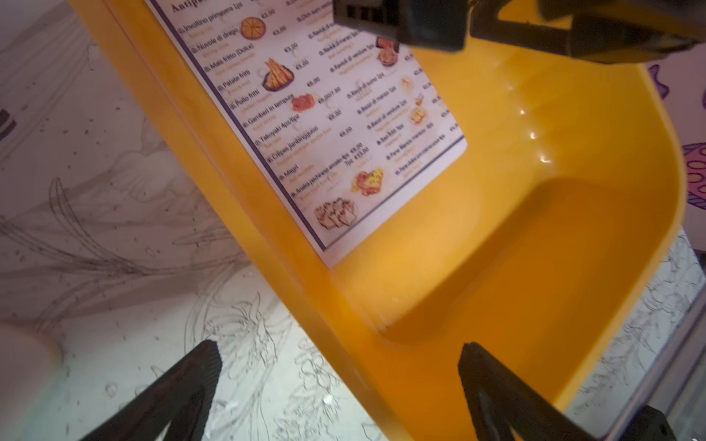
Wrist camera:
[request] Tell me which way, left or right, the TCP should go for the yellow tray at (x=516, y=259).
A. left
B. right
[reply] B. right
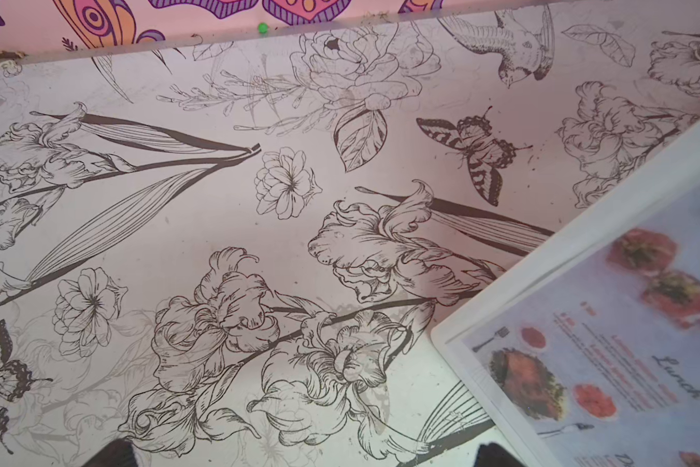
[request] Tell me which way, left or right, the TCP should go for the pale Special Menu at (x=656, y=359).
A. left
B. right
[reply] B. right
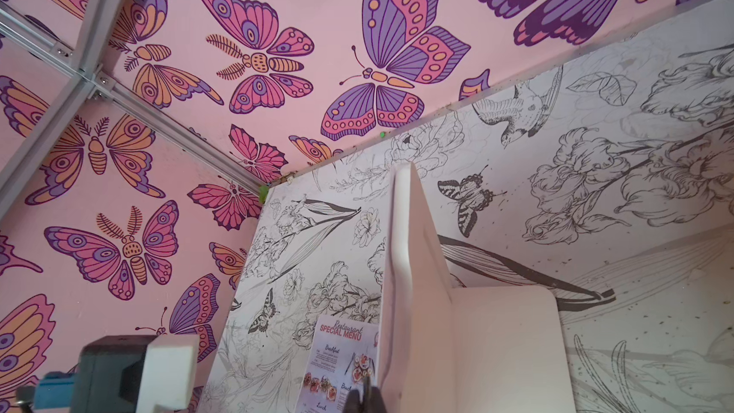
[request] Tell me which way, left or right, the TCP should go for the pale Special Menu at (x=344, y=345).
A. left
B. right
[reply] A. left
